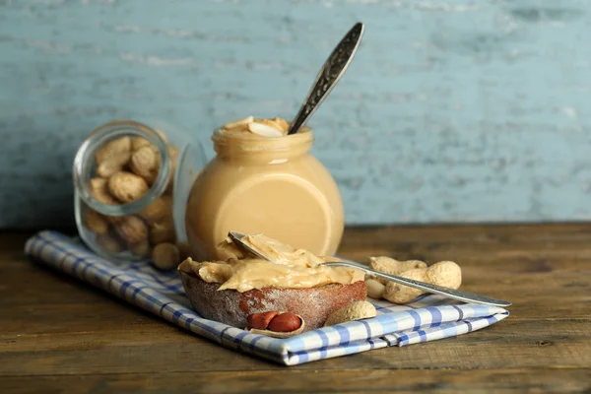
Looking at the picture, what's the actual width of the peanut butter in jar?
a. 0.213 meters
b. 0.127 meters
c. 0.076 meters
c.
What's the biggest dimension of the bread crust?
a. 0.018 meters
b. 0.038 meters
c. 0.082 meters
c.
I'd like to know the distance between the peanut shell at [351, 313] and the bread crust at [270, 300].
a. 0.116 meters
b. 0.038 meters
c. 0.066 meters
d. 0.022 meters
b.
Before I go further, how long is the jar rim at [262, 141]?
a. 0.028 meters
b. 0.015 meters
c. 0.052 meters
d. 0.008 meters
c.
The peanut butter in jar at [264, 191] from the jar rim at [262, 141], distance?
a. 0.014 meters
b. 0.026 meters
b.
